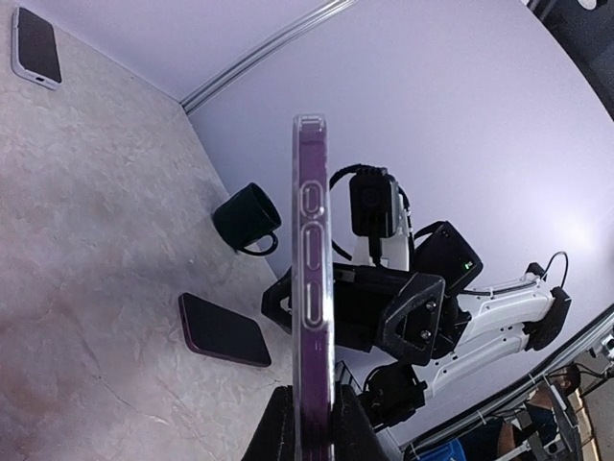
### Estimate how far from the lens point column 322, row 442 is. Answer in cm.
6.4 centimetres

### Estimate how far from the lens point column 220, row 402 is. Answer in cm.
29.9 centimetres

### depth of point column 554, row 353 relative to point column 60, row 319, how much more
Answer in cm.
42.3 centimetres

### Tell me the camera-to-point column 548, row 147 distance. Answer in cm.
63.9 centimetres

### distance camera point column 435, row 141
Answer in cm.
69.8 centimetres

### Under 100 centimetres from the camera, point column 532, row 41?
yes

